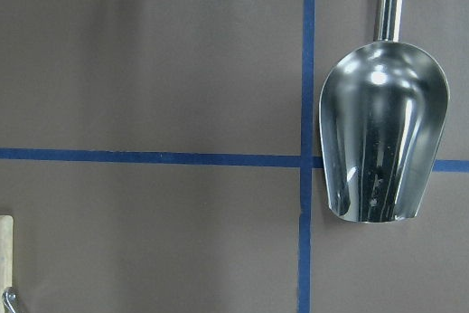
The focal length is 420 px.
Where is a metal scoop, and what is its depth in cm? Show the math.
Location: (381, 131)
Opposite edges: (339, 60), (446, 80)
Size in pixels = sqrt((446 - 339)^2 + (80 - 60)^2) = 109 px
Actual size: about 8.1 cm
Depth = focal length * actual size / size in pixels = 420 * 8.1 / 109 = 31.2 cm
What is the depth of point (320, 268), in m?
0.356
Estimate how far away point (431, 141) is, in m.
0.323
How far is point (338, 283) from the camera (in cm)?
35.5
